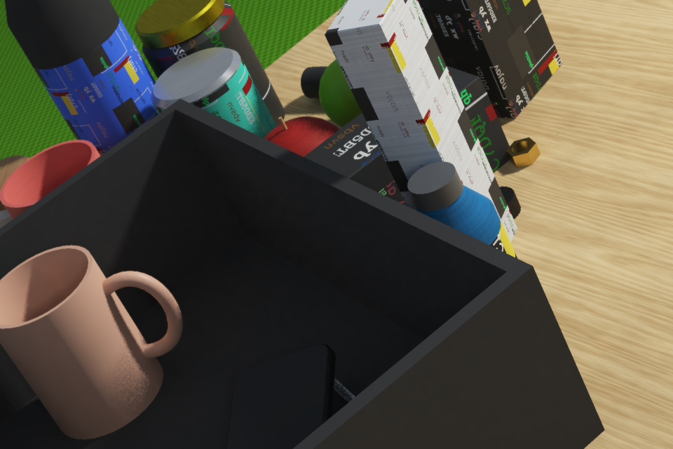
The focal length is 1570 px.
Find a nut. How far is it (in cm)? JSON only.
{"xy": [523, 152], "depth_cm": 108.6}
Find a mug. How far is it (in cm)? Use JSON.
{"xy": [83, 339], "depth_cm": 100.1}
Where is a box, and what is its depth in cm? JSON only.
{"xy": [409, 96], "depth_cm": 92.9}
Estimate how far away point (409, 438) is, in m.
0.782
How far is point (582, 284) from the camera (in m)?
0.963
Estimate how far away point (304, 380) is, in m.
0.938
